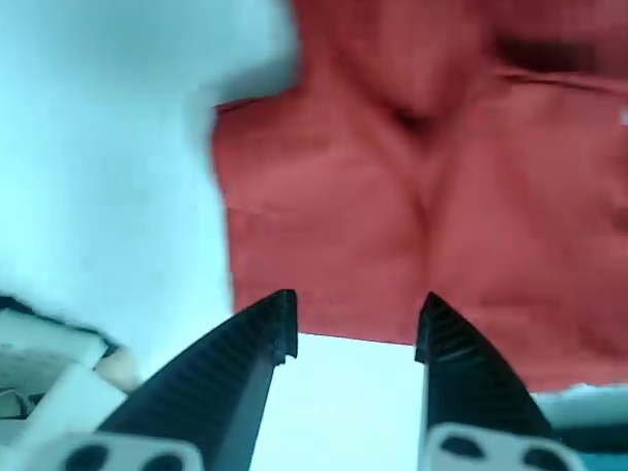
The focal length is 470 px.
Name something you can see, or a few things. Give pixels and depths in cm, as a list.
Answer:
- red shirt (395, 228): 18.9 cm

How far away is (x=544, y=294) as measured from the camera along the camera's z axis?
0.640ft

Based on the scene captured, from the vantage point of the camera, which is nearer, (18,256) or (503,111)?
(503,111)

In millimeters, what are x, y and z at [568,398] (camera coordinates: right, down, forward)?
(122, 78, 222)

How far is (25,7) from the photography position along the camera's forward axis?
0.539 ft

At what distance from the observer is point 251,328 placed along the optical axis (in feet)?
0.377

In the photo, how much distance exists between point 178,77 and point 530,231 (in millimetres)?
146

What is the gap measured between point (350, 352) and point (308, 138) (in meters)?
0.106

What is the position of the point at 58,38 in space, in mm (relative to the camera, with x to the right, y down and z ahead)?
(-91, -70, 168)

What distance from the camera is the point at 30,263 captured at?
217mm

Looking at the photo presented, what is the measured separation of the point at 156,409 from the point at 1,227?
0.168 metres

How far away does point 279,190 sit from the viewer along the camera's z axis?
7.35 inches

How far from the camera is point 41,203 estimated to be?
0.202 m

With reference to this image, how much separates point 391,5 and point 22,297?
0.210 m

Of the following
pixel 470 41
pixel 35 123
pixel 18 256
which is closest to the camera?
pixel 470 41

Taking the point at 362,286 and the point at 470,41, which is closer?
the point at 470,41

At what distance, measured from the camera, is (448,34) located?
0.151 metres

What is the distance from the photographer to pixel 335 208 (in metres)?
0.188
